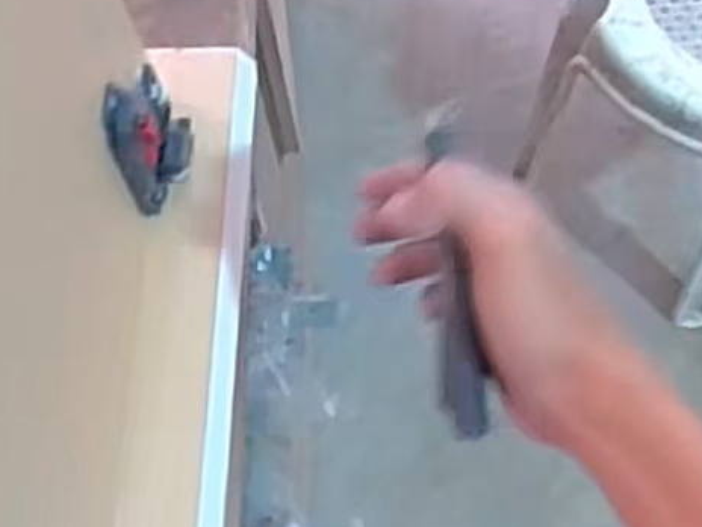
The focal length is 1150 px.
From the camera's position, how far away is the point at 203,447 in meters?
0.579

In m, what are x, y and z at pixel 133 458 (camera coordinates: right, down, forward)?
(-0.107, 0.095, 0.579)

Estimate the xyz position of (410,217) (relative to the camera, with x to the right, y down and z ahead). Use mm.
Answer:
(23, -18, 444)

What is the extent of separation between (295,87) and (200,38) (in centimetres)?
97.5

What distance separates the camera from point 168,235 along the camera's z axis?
61.3 cm

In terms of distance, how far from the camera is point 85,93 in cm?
52.9

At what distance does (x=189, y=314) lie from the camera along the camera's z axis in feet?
1.979

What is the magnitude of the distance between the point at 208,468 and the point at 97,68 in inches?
7.94

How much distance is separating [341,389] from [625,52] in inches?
20.79

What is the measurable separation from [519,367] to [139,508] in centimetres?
22.0

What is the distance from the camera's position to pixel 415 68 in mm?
1625

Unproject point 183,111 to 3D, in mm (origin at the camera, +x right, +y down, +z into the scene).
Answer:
(-94, -85, 641)

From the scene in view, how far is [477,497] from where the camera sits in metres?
1.373

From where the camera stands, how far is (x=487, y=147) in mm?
1623

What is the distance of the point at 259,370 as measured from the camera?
3.337 feet

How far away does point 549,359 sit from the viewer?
43.7 cm

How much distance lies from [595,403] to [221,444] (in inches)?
8.92
